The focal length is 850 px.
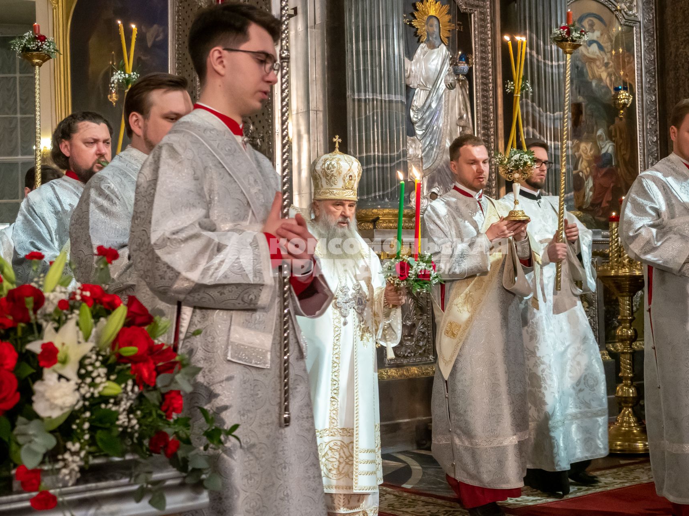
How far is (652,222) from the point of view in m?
4.33

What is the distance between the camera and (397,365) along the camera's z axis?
7156mm

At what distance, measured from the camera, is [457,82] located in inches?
327

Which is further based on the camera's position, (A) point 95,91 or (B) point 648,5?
(B) point 648,5

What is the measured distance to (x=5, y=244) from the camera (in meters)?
4.72

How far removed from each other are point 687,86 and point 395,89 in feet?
13.3

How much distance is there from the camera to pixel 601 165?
9549 mm

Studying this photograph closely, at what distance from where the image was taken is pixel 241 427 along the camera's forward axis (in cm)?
213

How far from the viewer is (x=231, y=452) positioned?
2.10 m

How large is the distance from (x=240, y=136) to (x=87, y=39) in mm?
6168

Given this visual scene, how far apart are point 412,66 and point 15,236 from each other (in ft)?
15.2

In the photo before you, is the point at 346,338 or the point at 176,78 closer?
the point at 176,78

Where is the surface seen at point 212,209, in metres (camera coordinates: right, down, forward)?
(-0.34, -0.13, 2.20)

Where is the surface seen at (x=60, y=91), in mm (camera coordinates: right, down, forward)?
(-2619, -1537, 7871)

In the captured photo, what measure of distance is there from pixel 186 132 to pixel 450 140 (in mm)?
6164

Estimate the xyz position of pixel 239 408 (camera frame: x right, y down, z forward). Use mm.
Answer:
(-262, 378, 2128)

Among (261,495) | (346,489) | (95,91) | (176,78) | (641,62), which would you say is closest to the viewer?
(261,495)

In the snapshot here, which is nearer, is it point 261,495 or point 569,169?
point 261,495

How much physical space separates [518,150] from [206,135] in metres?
2.98

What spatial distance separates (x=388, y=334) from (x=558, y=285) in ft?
3.38

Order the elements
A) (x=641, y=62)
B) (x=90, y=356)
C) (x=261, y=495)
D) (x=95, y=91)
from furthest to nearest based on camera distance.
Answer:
1. (x=641, y=62)
2. (x=95, y=91)
3. (x=261, y=495)
4. (x=90, y=356)

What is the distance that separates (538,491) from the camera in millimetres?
5339

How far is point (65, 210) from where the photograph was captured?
422 cm
